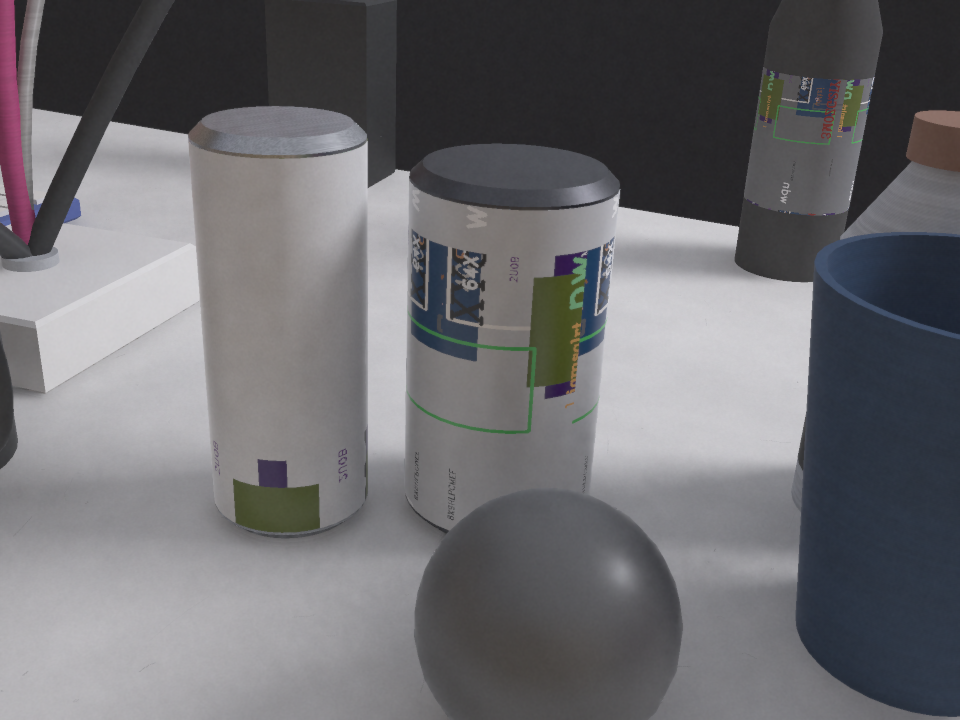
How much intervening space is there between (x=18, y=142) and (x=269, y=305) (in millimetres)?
237

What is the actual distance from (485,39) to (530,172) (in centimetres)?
81.0

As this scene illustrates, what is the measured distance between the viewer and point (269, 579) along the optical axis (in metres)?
0.327

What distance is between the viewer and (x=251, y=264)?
11.98 inches

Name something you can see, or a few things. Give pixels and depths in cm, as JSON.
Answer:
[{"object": "can", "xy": [504, 323], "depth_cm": 31.2}]

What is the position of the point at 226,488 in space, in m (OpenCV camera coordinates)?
(-0.083, 0.042, 0.343)

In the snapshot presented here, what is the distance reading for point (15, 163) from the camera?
474 mm

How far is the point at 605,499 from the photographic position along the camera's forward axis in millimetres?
379

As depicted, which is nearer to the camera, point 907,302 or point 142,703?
point 142,703

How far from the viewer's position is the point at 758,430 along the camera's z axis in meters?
0.433

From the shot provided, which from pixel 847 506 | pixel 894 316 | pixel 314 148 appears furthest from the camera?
pixel 314 148

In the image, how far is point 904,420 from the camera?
24.9cm

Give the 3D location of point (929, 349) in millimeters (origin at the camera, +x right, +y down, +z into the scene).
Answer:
(102, -2, 238)

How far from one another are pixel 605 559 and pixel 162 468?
0.208m

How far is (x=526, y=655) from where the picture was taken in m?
0.229

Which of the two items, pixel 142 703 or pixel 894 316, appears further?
pixel 142 703

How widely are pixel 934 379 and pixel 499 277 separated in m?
0.122

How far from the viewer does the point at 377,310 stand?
53.6cm
